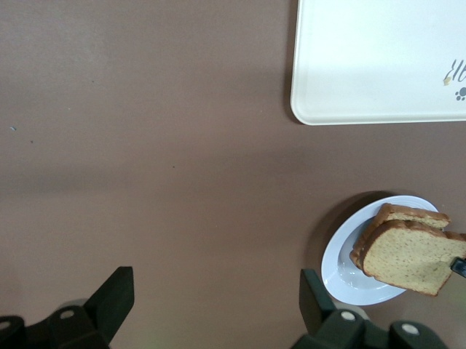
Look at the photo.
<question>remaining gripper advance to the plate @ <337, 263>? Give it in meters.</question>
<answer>0.300 m</answer>
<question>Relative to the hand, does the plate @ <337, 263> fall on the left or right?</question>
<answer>Right</answer>
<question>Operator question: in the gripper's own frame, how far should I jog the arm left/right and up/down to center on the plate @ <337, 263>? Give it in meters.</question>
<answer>0.181 m to the right, 0.109 m down</answer>
